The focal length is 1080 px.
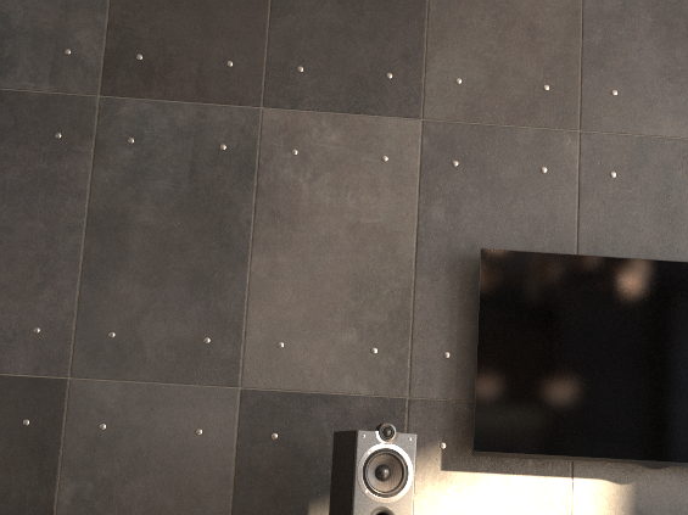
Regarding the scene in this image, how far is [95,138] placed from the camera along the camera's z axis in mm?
3894

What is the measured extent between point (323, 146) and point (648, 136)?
3.95 feet

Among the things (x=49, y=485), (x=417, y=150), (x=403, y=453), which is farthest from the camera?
(x=417, y=150)

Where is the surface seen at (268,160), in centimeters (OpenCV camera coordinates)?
(-27, -35, 389)

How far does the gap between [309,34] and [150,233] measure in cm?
94

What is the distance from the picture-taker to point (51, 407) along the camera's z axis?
370 cm

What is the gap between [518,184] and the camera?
3903mm

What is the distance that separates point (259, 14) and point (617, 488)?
214 centimetres

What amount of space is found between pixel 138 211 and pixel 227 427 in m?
0.83

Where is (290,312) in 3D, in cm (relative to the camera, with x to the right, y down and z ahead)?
(-19, 19, 379)

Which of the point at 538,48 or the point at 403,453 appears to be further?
the point at 538,48

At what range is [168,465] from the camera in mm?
3674

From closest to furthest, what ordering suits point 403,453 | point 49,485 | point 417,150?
point 403,453
point 49,485
point 417,150

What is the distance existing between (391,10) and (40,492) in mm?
2121

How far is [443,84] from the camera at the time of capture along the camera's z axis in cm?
397

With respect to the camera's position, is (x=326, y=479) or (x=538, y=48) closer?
(x=326, y=479)

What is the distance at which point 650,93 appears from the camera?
157 inches

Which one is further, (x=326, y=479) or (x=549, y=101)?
(x=549, y=101)

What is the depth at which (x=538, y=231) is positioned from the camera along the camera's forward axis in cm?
387

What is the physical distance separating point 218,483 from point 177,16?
5.56 ft

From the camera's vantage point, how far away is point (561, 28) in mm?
4024

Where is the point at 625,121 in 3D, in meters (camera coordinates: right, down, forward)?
(1.04, -0.51, 3.96)

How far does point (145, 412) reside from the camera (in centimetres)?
371
